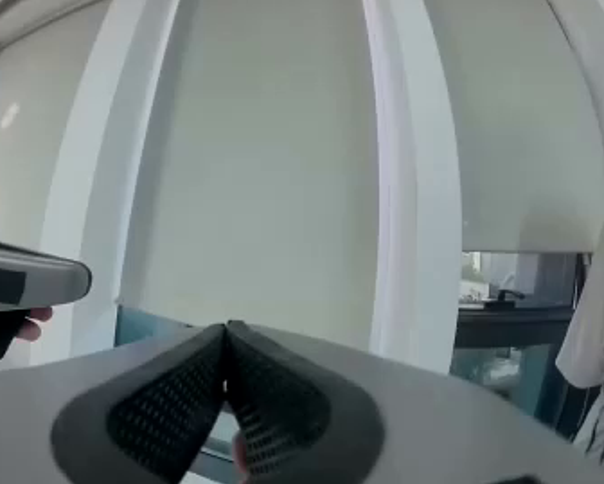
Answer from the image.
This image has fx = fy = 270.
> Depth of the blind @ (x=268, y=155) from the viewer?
approximately 27.9 inches
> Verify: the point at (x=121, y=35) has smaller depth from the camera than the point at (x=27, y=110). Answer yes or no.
yes
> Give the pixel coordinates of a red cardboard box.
This image doesn't seem to have a red cardboard box in it.
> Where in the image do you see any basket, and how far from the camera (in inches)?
I can't find the basket in this picture.
